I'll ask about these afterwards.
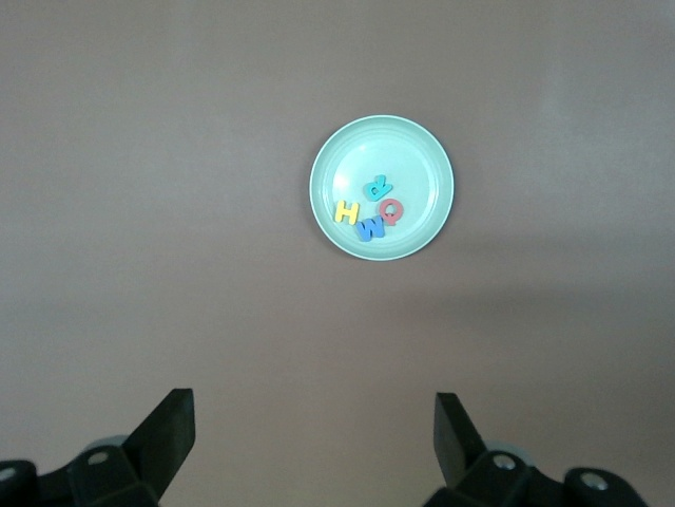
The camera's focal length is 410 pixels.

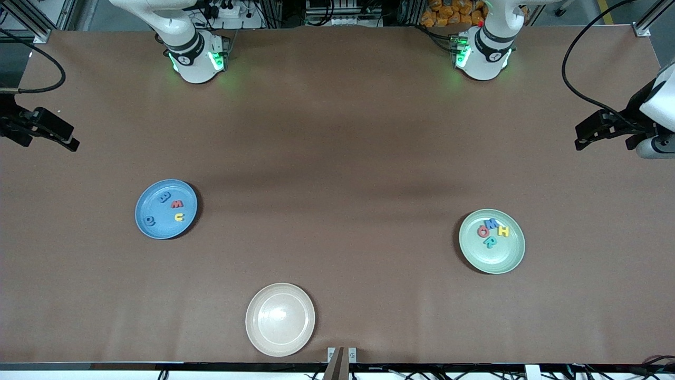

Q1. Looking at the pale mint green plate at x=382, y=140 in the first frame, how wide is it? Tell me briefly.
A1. 20.0 centimetres or so.

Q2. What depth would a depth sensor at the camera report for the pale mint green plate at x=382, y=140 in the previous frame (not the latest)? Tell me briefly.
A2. Depth: 57.5 centimetres.

